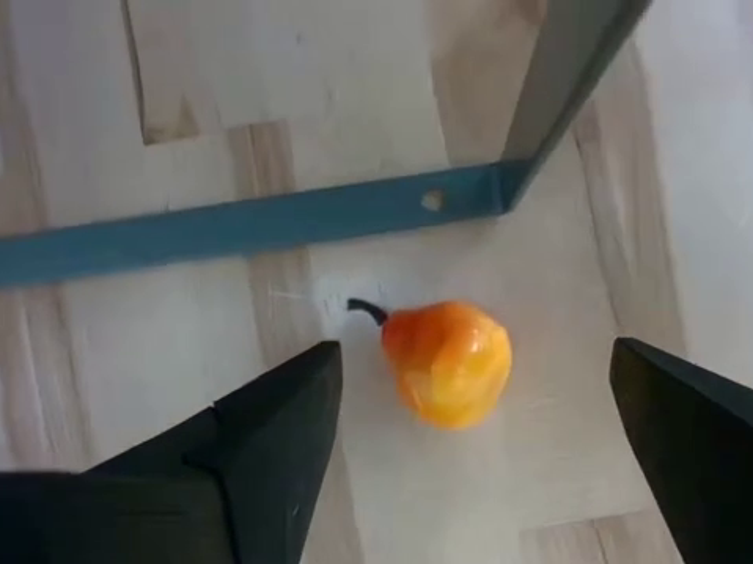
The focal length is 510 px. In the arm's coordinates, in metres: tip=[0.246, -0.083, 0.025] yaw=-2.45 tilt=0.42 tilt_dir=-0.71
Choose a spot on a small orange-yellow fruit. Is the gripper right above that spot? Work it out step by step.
Small orange-yellow fruit: at (450, 362)
Spot straight below the gripper: (490, 363)
Gap right in the picture ≈ -0.009 m
Gap up in the picture ≈ 0.001 m
Picture right, in the arm's axes = (cos(yaw), sin(yaw)) = (cos(-2.45), sin(-2.45)) = (-0.770, -0.638)
Picture up, in the arm's axes = (-sin(yaw), cos(yaw)) = (0.638, -0.770)
Move = gap right × picture right + gap up × picture up = -0.009 × (-0.770, -0.638) + 0.001 × (0.638, -0.770) = (0.008, 0.005) m
Target = tip + move = (0.246, -0.083) + (0.008, 0.005) = (0.254, -0.078) m
Distance to move = √(0.008² + 0.005²) = 0.009 m
Lined up (within 0.02 m)? 0.009 < 0.02, so yes
